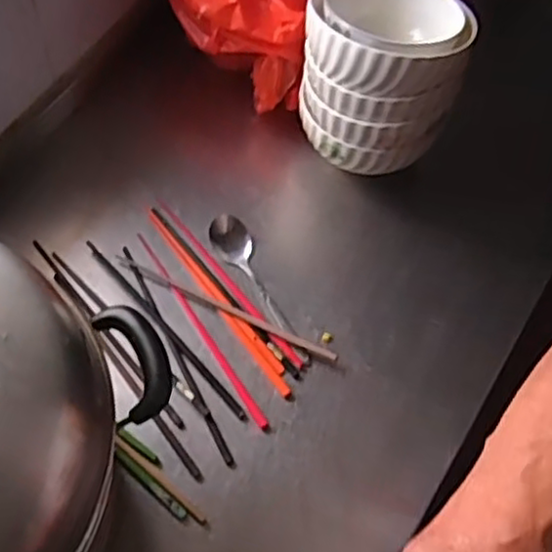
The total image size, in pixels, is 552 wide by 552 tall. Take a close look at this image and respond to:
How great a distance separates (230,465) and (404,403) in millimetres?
172

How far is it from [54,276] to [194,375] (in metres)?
0.183

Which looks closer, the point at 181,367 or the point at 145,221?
the point at 181,367

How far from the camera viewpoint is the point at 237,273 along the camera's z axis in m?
0.710

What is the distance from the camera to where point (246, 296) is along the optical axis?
27.54 inches

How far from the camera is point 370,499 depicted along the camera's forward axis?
618 mm

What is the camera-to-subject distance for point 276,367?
0.665m

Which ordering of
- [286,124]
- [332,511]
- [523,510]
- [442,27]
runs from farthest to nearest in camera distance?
[286,124], [442,27], [332,511], [523,510]

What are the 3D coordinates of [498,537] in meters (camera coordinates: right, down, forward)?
(0.113, 0.134, 0.365)

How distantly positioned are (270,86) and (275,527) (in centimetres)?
44.7

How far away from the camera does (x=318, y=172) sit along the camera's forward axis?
2.612 ft

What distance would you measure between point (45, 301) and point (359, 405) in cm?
32.8

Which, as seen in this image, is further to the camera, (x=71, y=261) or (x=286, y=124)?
(x=286, y=124)

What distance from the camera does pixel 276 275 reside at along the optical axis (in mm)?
720

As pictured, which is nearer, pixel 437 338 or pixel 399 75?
pixel 399 75

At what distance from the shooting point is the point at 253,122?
0.821 meters

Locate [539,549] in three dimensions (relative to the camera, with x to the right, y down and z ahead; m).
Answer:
(0.133, 0.139, 0.363)

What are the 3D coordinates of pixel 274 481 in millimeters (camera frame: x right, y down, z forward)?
(-2, 180, 614)

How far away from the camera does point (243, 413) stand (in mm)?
642

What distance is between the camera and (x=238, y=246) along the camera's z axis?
71.1cm

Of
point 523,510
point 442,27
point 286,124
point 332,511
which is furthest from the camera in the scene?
point 286,124

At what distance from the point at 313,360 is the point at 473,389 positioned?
0.152 meters

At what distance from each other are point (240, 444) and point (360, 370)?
0.439ft
